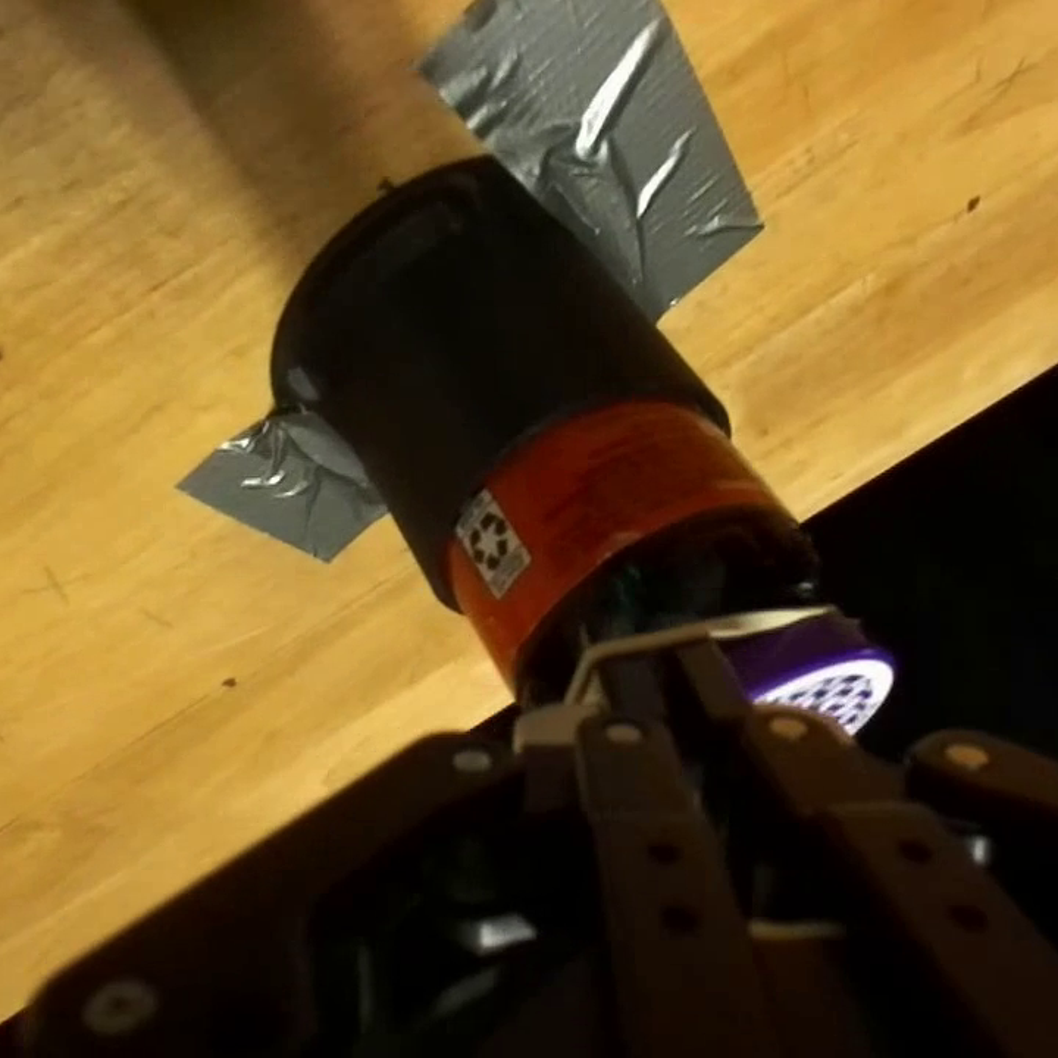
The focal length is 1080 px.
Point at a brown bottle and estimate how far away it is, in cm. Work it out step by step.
Position in the image: (623, 485)
Edges: (454, 597), (762, 483)
Apparent size = √((762 − 454)² + (597 − 483)²) = 328 px
True size ≈ 6.9 cm
Depth = focal length × true size ÷ apparent size = 1080 × 6.9 ÷ 328 = 22.7 cm
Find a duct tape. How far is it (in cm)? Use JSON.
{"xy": [617, 155], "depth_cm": 26.7}
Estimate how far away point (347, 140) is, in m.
0.23
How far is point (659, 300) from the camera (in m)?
0.32
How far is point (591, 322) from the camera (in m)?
0.24
